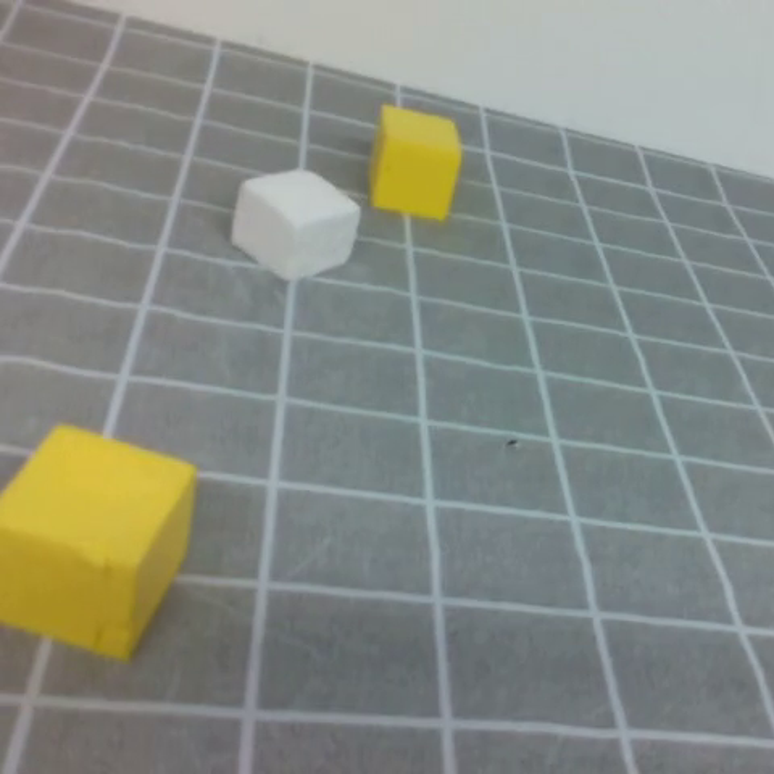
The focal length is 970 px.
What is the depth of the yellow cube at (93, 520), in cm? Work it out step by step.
True span ≈ 4.7 cm
Edges: (56, 637), (118, 442)
Span in pixels = √((118 - 56)² + (637 - 442)²) = 205 px
Distance = focal length · true span / span in pixels = 970 · 4.7 / 205 = 22.2 cm
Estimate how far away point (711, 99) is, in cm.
57.3
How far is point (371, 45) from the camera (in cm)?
53.8
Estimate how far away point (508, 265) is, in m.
0.432
